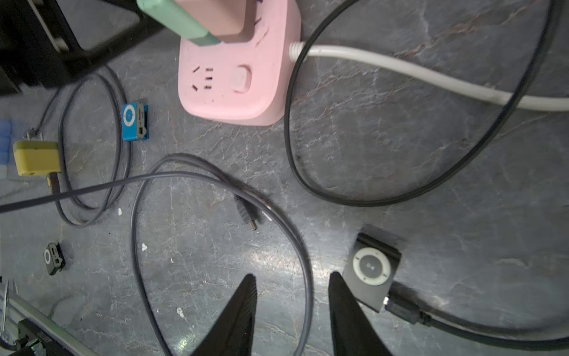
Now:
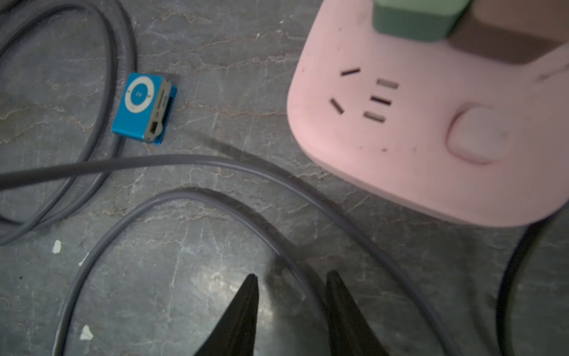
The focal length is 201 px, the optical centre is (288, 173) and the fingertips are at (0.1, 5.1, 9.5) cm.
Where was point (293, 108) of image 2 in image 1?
[181, 95]
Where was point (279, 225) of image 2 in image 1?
[208, 158]
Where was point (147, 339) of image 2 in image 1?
[168, 238]
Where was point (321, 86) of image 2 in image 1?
[187, 80]
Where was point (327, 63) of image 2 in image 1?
[187, 69]
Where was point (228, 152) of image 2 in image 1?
[178, 130]
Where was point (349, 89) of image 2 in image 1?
[197, 77]
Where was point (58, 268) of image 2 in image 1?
[123, 221]
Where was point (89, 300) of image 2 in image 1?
[140, 230]
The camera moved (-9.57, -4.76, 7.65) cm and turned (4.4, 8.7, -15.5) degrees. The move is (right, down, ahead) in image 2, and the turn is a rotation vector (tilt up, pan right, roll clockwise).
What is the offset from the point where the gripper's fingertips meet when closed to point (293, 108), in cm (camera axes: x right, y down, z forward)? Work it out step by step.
Match in image 1: (181, 95)
Lens distortion: small
With the camera's turn undone = (181, 95) rotated by (-4.4, -8.7, 15.5) degrees = (168, 75)
Disparity in x = 168 - 293 = -125 px
Pixels from centre = 168 - 288 = -120 px
Depth = (focal length * move right - pixels from centre * move ahead) / disparity = (201 * (-9.57) - (-120) * 7.65) / (-125) = (-1923.57 - (-918)) / (-125) = -1005.57 / (-125) = 8.0 cm
Right of the camera ~ 0.2 cm
Down from the camera ~ -2.4 cm
Offset = (right, down, depth) - fingertips = (0.2, -2.4, 8.0) - (0.1, 5.1, 9.5) = (0.1, -7.5, -1.5) cm
Between the fingers? no
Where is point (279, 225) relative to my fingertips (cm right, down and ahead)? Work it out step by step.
Match in image 1: (208, 158)
Lens distortion: small
With the camera's turn undone = (208, 158) rotated by (-4.4, -8.7, 15.5) degrees = (177, 146)
Disparity in x = 177 - 279 = -102 px
Pixels from centre = 177 - 288 = -111 px
Depth = (focal length * move right - pixels from centre * move ahead) / disparity = (201 * (-9.57) - (-111) * 7.65) / (-102) = (-1923.57 - (-849.15)) / (-102) = -1074.42 / (-102) = 10.5 cm
Right of the camera ~ -0.4 cm
Down from the camera ~ 2.5 cm
Offset = (right, down, depth) - fingertips = (-0.4, 2.5, 10.5) - (0.1, 5.1, 9.5) = (-0.5, -2.6, 1.0) cm
Between the fingers? no
